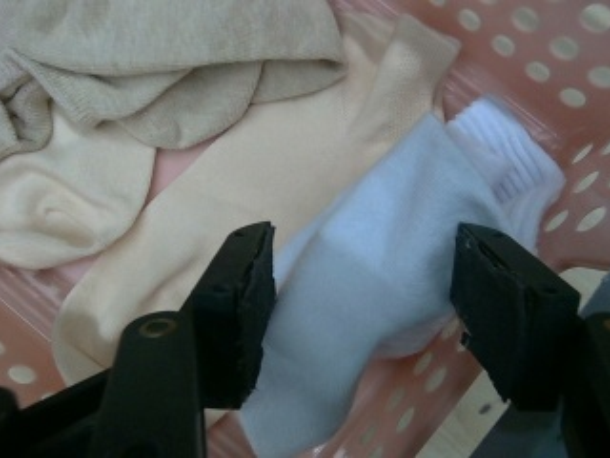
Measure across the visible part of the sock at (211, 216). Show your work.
True size ≈ 17.4 cm
Opposite edges: (54, 354), (426, 29)
Size in pixels = √((426 - 54)² + (354 - 29)²) = 494 px
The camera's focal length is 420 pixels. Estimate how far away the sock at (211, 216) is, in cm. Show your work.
Depth = focal length · true size / size in pixels = 420 · 17.4 / 494 = 14.8 cm
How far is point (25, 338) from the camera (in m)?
0.15
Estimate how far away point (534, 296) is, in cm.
6.8
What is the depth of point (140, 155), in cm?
16.0
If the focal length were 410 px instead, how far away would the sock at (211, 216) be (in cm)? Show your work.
Depth = focal length · true size / size in pixels = 410 · 17.4 / 494 = 14.4 cm
